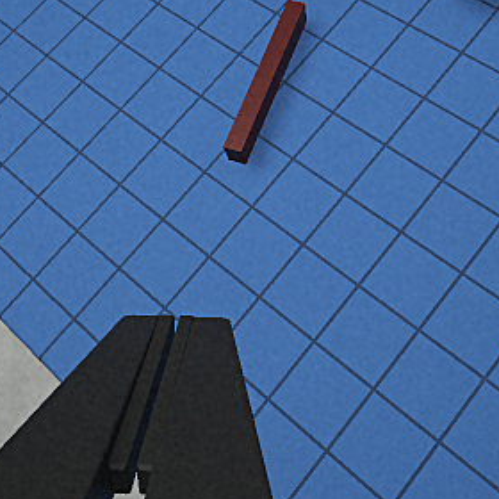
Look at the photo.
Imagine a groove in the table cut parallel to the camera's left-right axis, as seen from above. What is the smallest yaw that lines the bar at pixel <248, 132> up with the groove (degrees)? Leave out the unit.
68

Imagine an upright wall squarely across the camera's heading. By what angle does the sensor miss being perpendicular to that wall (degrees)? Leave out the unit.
21

